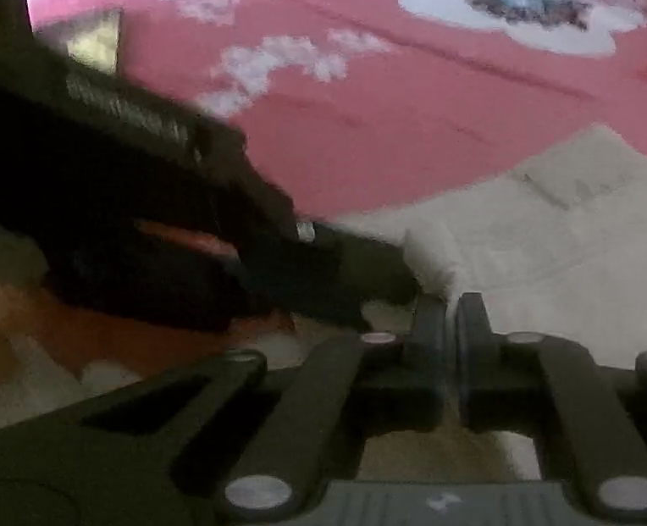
Q1. how much deeper in the frame is pixel (535, 159) than pixel (146, 128)
(1) 8.1 inches (2) 5.0 inches
A1. 2

Q2. Determine the distance from pixel (484, 35) to pixel (152, 349).
(1) 10.1 inches (2) 4.6 inches (3) 6.9 inches (4) 15.0 inches
A2. 4

Q3. Camera-to-pixel (482, 369) range?
(1) 3.7 inches (2) 1.9 inches (3) 7.2 inches (4) 0.9 inches
A3. 1

Q4. Estimate, in the real 3D scene, the distance from pixel (535, 159) to pixel (146, 128).
(1) 15.5 inches (2) 10.8 inches (3) 7.5 inches
A4. 3

Q5. What depth would a depth sensor at the camera report for pixel (484, 35)?
(1) 18.9 inches (2) 39.5 inches
A5. 1

